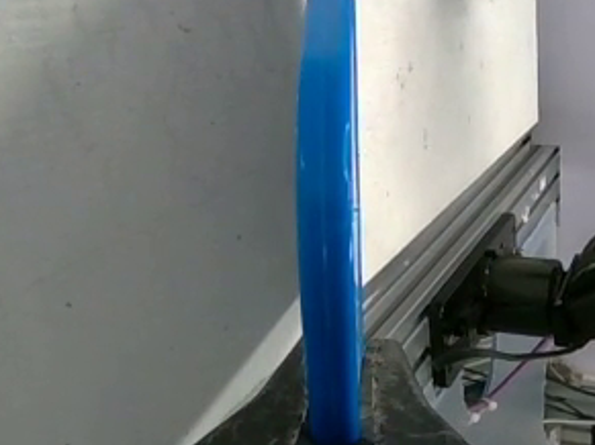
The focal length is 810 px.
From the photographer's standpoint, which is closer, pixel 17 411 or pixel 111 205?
pixel 17 411

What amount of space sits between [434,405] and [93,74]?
0.39 meters

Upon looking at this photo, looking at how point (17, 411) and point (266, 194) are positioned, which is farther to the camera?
point (266, 194)

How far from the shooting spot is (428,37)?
20.20 inches

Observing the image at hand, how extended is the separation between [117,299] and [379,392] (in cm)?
18.0

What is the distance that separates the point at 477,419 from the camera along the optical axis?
25.67 inches

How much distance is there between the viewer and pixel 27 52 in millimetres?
238

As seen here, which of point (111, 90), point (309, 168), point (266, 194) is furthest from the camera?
point (266, 194)

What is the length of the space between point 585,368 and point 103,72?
785mm

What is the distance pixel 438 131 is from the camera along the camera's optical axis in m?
0.54

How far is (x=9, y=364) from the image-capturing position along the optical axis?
23.8 cm

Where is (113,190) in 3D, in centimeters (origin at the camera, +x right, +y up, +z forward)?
(-6.0, 1.0, 27.2)

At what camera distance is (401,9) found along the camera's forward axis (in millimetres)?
473

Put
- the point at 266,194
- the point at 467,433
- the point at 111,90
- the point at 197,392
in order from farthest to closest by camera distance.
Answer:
1. the point at 467,433
2. the point at 266,194
3. the point at 197,392
4. the point at 111,90

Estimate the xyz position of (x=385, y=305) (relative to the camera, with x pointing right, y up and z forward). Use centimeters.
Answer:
(5.3, -5.0, 47.7)

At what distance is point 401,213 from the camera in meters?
0.49

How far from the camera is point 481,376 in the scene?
0.63 metres

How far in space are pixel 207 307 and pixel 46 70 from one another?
115mm

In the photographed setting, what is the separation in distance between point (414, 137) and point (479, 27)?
6.07 inches

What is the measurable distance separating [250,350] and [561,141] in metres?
0.60

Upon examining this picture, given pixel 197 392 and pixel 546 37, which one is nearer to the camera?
pixel 197 392

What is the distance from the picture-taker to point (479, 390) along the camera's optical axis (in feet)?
2.10

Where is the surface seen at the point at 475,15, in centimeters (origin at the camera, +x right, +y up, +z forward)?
(13.3, 15.5, 59.7)
